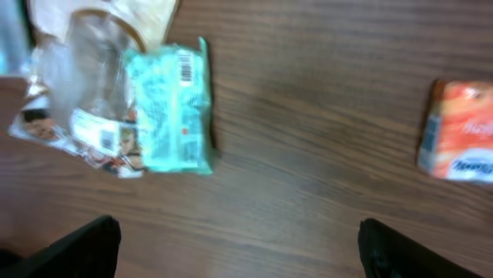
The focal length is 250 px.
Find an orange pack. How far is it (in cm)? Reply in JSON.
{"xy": [458, 143], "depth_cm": 18.0}
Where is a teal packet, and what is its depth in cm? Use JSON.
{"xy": [170, 108], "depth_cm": 23.6}
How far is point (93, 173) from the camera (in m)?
0.312
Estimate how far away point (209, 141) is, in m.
0.247
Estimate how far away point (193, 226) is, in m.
0.303
